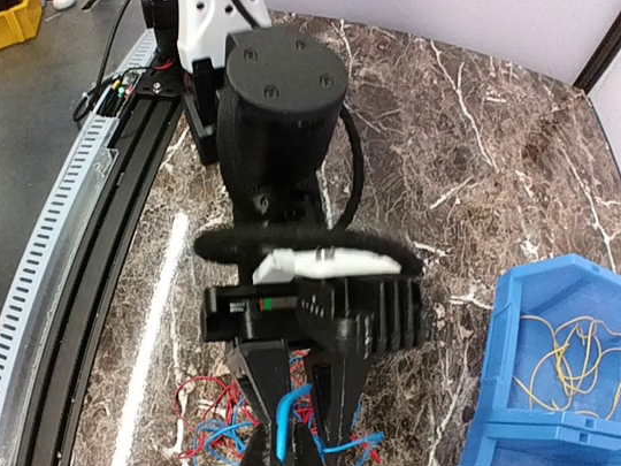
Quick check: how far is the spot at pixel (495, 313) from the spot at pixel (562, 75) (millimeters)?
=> 633
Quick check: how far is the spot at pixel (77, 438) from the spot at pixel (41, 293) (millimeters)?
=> 154
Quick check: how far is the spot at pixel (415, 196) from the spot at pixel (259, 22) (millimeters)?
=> 291
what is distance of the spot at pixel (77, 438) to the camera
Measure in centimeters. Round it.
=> 28
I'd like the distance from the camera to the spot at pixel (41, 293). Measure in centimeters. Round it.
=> 34
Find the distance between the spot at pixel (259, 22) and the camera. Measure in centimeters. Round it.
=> 22
